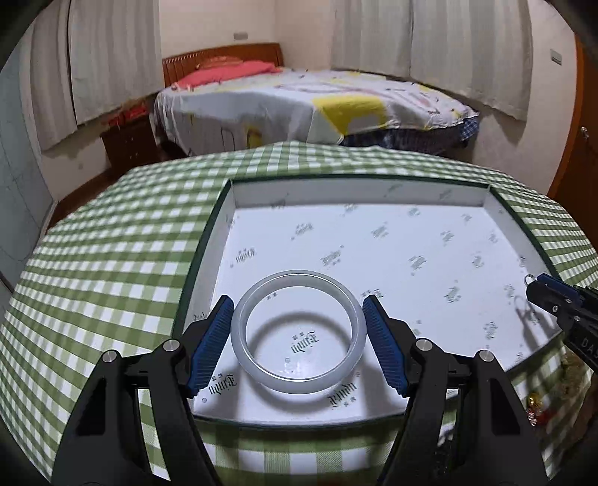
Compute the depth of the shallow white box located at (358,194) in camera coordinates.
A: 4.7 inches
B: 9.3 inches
B
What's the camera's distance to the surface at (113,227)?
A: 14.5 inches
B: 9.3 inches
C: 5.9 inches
B
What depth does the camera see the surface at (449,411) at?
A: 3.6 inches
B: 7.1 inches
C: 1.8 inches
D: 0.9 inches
A
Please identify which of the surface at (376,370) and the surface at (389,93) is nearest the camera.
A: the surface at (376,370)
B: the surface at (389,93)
A
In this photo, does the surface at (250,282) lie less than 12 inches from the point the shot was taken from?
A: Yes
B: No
A
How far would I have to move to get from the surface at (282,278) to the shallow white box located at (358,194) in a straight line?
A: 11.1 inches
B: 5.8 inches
B
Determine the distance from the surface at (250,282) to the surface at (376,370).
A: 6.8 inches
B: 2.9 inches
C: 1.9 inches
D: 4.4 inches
D
